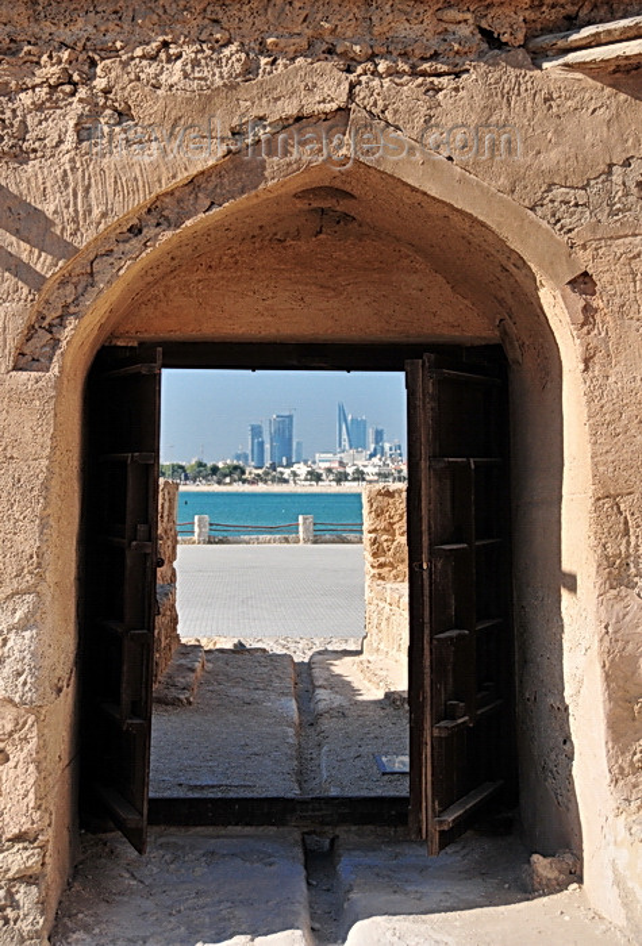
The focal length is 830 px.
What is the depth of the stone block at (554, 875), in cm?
353.3
